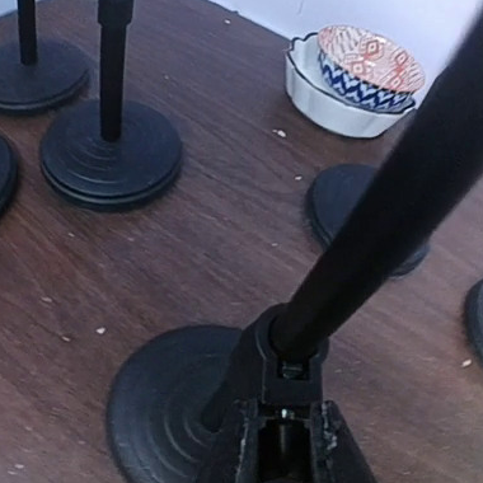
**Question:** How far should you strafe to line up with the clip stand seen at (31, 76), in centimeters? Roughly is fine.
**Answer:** Left: 22 cm.

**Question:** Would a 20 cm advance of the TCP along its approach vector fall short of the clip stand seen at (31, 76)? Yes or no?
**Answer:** Yes.

